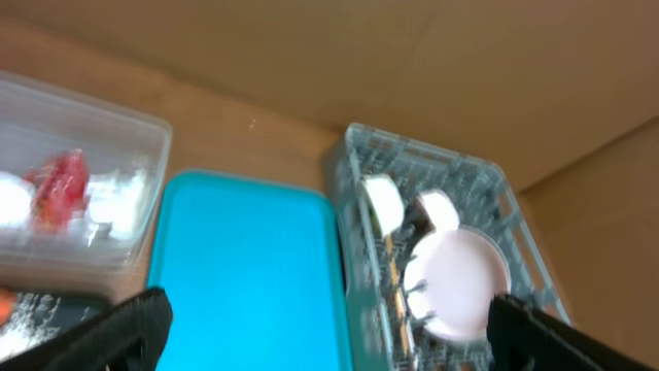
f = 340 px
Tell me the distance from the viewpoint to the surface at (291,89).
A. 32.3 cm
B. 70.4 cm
B.
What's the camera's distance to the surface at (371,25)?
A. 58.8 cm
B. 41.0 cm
A.
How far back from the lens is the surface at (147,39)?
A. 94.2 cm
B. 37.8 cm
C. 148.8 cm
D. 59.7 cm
D.
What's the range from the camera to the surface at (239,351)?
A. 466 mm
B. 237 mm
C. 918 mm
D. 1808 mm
A.
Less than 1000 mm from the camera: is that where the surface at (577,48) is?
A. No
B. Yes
B.
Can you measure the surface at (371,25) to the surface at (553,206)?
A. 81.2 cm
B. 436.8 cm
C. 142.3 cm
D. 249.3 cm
A.
